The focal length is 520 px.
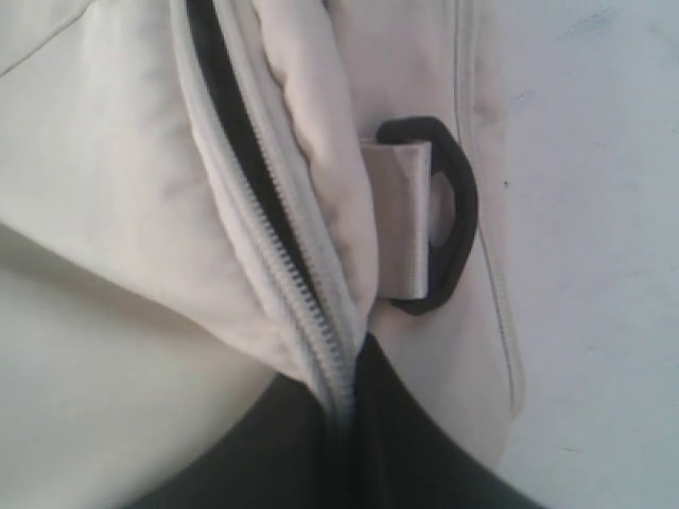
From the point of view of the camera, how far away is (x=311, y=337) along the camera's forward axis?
0.10m

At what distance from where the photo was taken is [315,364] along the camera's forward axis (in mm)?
96

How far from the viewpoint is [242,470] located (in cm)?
6.6

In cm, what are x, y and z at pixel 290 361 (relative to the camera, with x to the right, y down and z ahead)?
(-0.9, 2.4, 9.9)

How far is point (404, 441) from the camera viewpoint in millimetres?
75

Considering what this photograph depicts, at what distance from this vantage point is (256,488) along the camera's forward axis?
0.201 feet

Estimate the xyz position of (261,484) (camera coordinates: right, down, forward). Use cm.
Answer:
(-0.9, 2.9, 6.2)

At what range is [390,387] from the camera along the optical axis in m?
0.09

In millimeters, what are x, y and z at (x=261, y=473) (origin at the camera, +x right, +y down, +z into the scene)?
(-9, 29, 65)

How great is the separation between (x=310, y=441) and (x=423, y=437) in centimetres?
1.6

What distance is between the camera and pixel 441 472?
6.7cm

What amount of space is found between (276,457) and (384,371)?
32 millimetres

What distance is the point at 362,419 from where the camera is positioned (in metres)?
0.08

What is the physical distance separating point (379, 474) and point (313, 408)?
0.066 ft

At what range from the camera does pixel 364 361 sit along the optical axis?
10.0 centimetres
